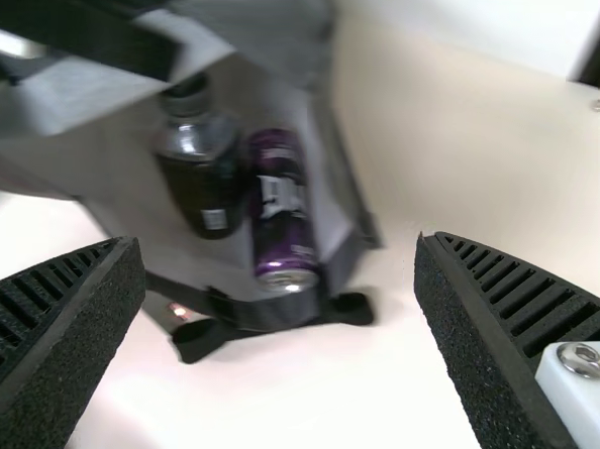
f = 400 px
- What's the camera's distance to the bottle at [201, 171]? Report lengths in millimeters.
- 321mm
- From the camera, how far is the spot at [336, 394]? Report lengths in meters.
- 0.330m
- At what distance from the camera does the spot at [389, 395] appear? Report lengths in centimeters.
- 32.0cm
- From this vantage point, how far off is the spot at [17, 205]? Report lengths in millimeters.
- 508mm
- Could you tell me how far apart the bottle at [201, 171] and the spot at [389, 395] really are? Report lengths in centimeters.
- 23.7cm
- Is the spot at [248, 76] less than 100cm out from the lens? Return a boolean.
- True
